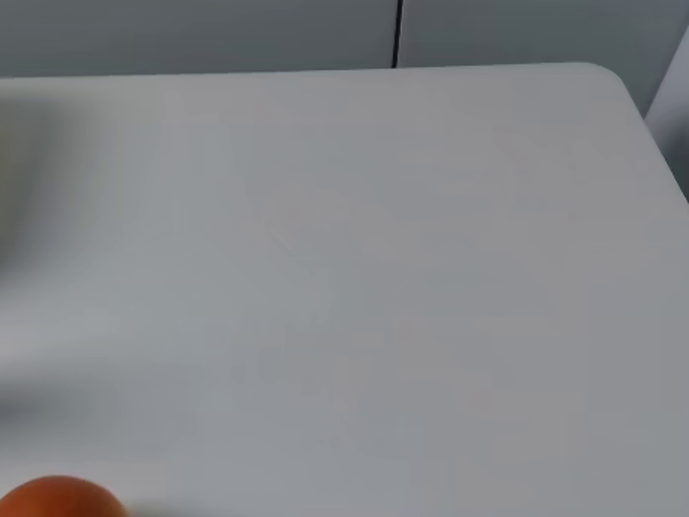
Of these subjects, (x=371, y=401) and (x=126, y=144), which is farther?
(x=126, y=144)

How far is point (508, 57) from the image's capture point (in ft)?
2.525

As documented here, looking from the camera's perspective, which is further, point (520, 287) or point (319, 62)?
point (319, 62)

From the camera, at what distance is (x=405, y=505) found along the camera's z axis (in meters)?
0.416

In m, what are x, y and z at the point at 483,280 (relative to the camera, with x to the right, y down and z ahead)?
(0.080, 0.013, 0.526)

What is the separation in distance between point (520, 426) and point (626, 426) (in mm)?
53

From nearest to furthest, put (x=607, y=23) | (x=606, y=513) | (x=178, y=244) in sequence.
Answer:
1. (x=606, y=513)
2. (x=178, y=244)
3. (x=607, y=23)

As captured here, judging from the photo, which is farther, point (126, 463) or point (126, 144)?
point (126, 144)

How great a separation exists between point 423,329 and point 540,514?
120 mm

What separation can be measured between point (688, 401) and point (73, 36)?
1.772 feet

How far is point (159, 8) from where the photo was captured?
0.729 meters

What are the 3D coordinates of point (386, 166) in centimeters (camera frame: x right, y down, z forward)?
(2.7, -5.9, 59.4)

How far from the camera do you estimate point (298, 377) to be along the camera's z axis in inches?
18.37

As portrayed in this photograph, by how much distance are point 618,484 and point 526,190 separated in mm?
214

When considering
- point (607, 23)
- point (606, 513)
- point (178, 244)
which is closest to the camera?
point (606, 513)

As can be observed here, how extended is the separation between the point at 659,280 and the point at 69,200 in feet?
1.154

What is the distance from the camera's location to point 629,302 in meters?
0.522

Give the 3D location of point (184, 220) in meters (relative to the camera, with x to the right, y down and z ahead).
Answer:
(-0.096, -0.023, 0.545)

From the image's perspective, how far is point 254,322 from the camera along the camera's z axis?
49.1cm

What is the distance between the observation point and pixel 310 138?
610 millimetres

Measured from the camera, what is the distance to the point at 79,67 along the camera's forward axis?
29.98 inches

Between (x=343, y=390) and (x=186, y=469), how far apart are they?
9.0cm

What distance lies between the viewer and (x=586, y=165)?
607mm
